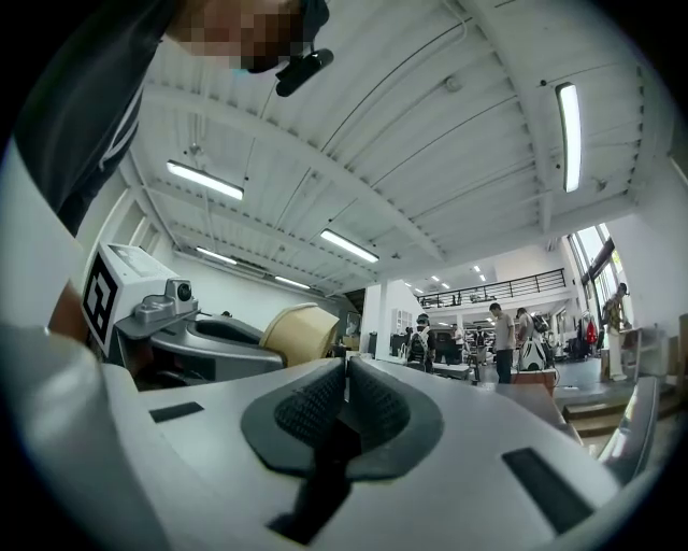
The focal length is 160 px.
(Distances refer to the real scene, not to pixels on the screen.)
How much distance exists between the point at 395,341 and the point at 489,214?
3.548 metres

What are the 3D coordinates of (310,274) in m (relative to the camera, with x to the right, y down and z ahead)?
(-1.252, -0.004, 5.520)

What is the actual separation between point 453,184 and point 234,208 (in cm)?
380.2

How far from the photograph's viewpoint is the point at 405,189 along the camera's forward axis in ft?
6.582

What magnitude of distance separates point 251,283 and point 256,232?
2.395 metres

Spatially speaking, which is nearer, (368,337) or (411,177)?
(411,177)

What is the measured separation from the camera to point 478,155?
4.189 feet

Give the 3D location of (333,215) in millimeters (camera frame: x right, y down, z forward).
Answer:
(-222, -1042, 2751)

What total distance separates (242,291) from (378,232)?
16.027 feet

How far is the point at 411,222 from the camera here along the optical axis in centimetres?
250.9

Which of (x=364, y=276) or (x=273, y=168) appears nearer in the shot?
(x=273, y=168)

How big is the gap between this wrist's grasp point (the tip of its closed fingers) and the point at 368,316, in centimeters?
500.2

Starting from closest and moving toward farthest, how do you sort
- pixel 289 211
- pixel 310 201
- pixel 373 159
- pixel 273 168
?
pixel 373 159 < pixel 273 168 < pixel 310 201 < pixel 289 211

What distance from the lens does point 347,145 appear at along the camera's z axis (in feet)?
5.129

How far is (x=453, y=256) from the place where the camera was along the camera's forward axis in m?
3.086

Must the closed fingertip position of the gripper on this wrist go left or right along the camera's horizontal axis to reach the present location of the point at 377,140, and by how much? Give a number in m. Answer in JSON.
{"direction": "right", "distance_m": 0.347}

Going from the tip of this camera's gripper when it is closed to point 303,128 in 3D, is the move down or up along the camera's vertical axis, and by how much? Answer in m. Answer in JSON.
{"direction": "up", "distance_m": 1.666}

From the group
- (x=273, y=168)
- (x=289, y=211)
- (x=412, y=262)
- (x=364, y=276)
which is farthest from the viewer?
(x=364, y=276)

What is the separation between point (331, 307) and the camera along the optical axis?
555.3 cm

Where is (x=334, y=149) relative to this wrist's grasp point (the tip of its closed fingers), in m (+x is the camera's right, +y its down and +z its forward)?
(-0.128, -1.525, 1.513)

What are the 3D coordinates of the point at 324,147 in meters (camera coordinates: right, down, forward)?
(-0.262, -1.490, 1.613)

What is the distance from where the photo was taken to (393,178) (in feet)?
6.151

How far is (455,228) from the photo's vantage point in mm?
2484

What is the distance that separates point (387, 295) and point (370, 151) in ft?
11.643

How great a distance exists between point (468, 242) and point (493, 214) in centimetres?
84.1

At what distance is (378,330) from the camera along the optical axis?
4220 millimetres

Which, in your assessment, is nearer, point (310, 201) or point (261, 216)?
point (310, 201)
